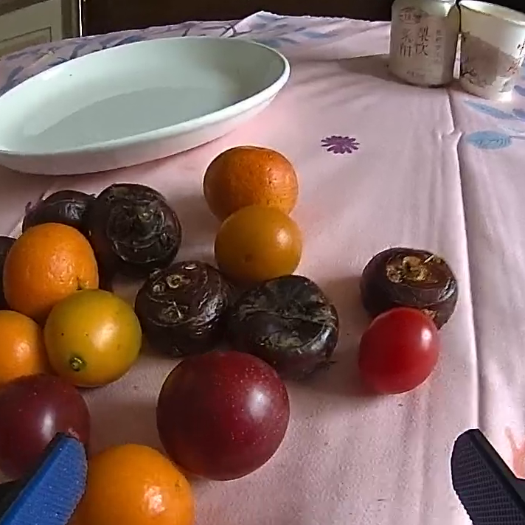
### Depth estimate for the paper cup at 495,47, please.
31.1 cm

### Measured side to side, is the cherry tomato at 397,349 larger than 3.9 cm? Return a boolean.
False

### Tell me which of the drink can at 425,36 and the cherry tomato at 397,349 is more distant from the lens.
The drink can

